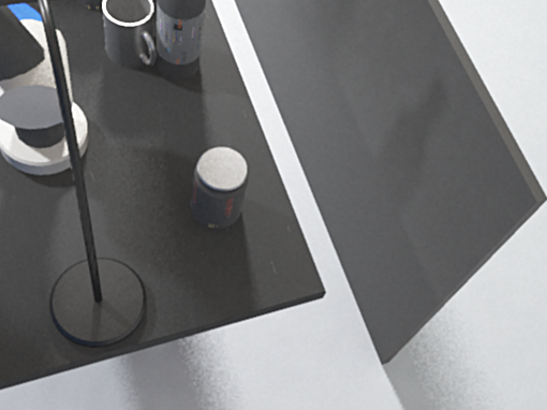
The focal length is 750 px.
The mug near (129, 38) is at a depth of 123cm.
Of the surface at (531, 0) and the surface at (43, 218), the shallower in depth is the surface at (43, 218).
The depth of the jar near (219, 187) is 107cm.
The camera is separated from the surface at (230, 181) by 108cm.
The z-distance from the camera to the surface at (244, 165) is 109cm.
The actual distance between the mug near (129, 38) and the surface at (244, 165) is close to 32cm.
Straight-line distance, the jar near (219, 187) to the surface at (238, 213): 10cm.
